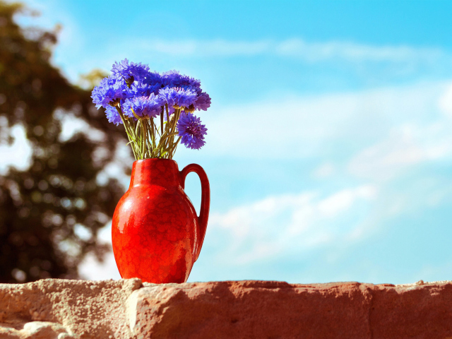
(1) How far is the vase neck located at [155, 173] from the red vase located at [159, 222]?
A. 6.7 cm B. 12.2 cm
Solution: A
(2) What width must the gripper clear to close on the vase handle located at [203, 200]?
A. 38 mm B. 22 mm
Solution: A
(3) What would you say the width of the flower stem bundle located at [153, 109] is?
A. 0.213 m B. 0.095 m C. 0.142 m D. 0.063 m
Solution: C
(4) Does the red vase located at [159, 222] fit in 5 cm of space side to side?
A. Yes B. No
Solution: B
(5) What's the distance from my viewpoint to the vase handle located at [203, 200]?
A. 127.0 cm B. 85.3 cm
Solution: B
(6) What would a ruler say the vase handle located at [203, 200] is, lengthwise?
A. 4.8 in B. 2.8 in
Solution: A
